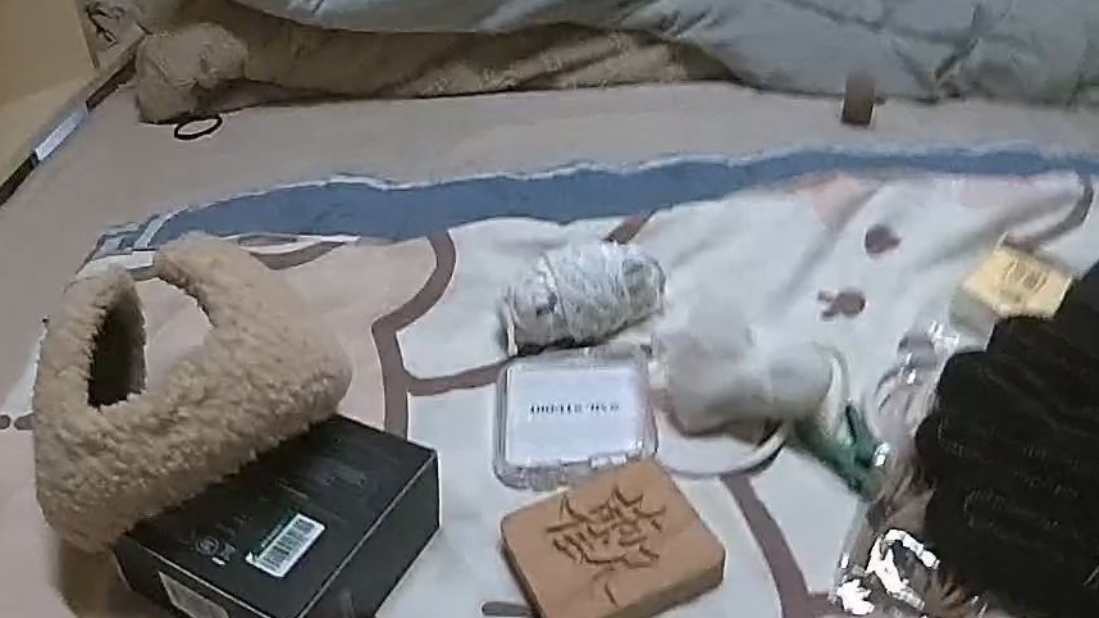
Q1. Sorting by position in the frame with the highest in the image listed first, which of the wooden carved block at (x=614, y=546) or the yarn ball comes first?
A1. the yarn ball

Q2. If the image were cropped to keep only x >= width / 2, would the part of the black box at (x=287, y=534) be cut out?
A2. yes

